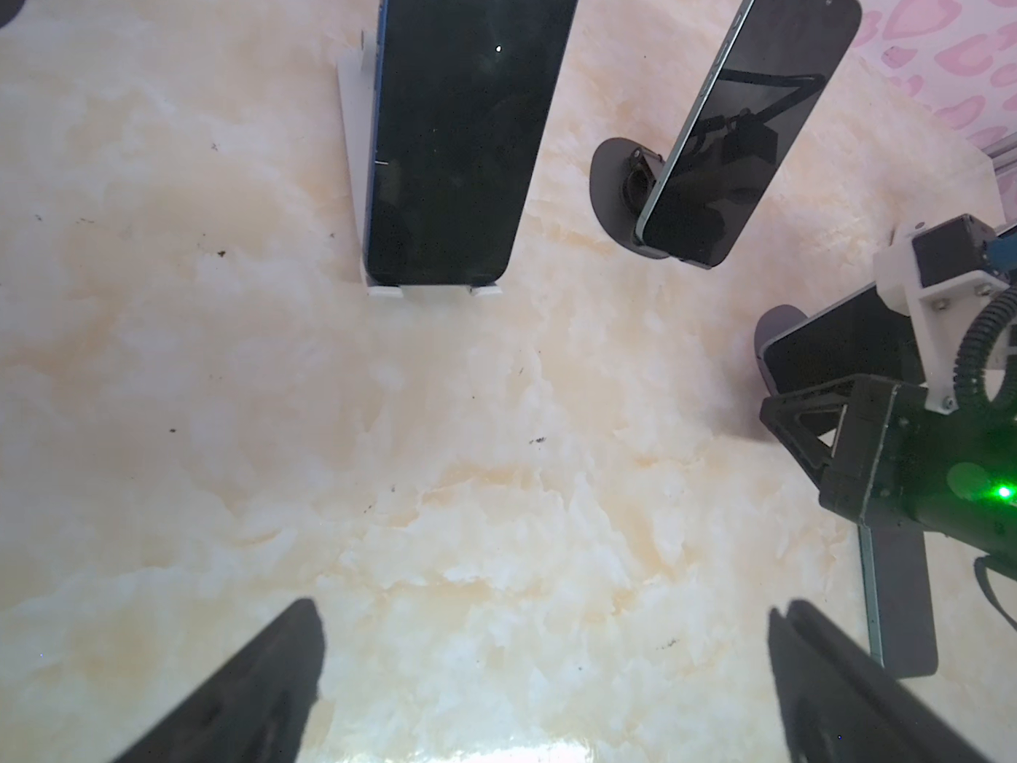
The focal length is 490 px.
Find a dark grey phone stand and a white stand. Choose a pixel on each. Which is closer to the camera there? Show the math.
Dark grey phone stand: at (625, 168), depth ≈ 34.1 cm
White stand: at (358, 62), depth ≈ 25.9 cm
Depths: 25.9 < 34.1
Closer to the camera: white stand
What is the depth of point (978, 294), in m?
0.231
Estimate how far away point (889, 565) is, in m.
0.363
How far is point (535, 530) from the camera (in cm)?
25.3
